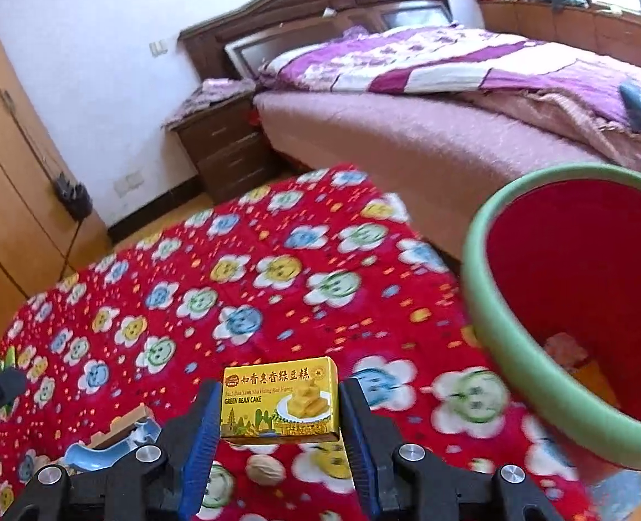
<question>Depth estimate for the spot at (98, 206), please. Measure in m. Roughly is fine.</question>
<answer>1.70 m</answer>
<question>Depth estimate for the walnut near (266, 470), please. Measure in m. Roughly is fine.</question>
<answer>0.14 m</answer>
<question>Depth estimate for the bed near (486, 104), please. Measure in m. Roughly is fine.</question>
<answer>0.74 m</answer>
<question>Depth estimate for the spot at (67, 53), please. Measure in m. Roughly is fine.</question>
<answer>1.22 m</answer>
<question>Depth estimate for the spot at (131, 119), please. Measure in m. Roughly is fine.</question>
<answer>1.59 m</answer>
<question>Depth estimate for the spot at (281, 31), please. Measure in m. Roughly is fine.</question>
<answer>1.67 m</answer>
